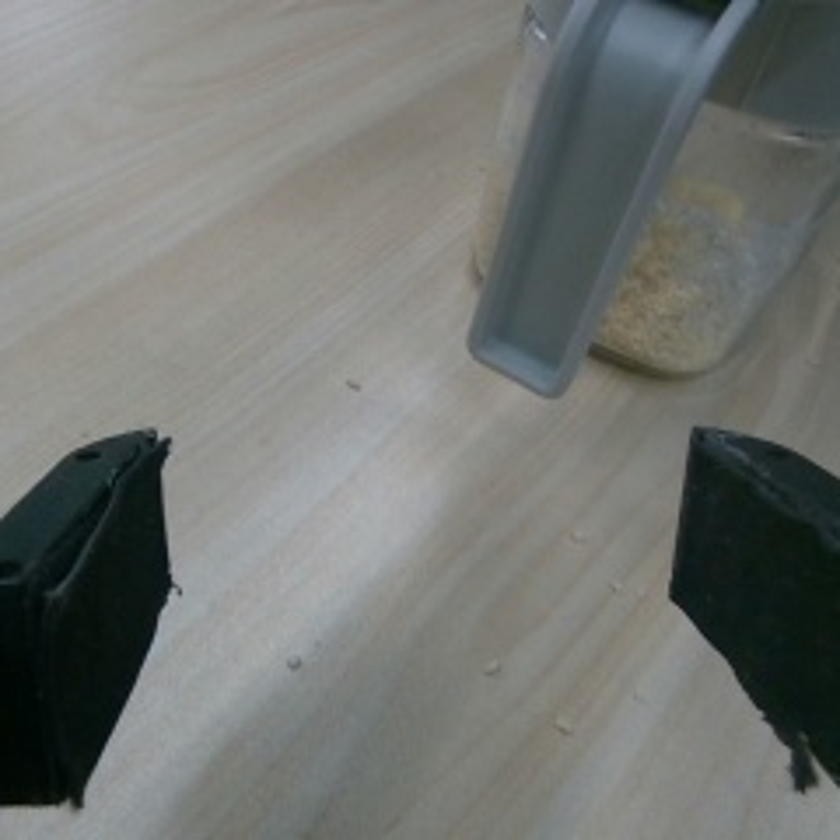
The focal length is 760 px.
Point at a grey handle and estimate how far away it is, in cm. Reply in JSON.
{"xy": [638, 50], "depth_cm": 11.0}
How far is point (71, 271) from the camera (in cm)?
19.3
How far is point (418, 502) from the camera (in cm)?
15.9
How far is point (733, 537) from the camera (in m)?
0.087
